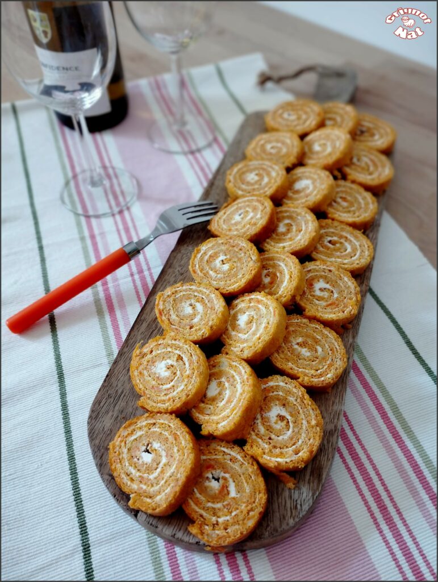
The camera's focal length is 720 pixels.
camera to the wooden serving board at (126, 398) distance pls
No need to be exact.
0.42m

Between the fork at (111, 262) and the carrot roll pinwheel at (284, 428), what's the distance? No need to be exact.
0.17m

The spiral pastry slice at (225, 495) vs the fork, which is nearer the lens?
The spiral pastry slice

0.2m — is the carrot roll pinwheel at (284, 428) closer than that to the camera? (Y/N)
N

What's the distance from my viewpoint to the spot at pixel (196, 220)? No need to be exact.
0.51m

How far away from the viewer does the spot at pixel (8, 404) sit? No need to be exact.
0.45m

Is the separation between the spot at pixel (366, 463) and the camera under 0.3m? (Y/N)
N

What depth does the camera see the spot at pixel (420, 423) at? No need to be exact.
0.45m

